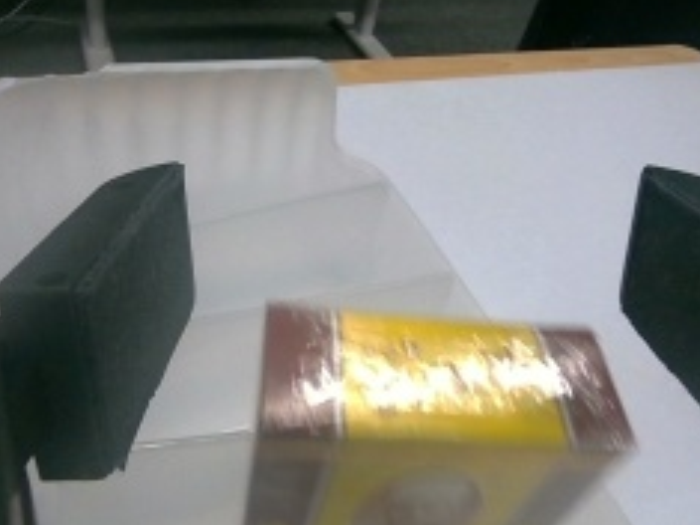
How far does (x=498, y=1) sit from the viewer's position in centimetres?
253.3

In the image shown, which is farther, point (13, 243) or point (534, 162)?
point (534, 162)

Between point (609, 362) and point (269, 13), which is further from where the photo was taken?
point (269, 13)

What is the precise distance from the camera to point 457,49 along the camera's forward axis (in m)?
2.119

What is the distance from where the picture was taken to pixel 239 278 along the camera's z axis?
0.234 metres

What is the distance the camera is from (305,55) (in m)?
1.913

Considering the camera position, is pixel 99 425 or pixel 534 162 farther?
pixel 534 162

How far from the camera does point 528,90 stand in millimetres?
472

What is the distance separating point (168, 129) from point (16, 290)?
17.9 cm

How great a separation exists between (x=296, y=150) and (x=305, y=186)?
18 mm

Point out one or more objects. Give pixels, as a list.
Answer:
- small box (436, 466)

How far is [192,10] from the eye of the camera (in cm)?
199.6

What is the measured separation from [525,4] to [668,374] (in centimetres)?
260.0

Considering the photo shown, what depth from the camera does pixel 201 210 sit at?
266mm

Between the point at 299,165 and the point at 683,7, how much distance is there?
3.681 ft

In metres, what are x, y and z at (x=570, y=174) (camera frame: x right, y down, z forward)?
(0.137, -0.055, 0.397)

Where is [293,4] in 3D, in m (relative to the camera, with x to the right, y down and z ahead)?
(-0.194, -0.883, 2.173)

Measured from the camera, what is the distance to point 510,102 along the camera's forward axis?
45.1cm
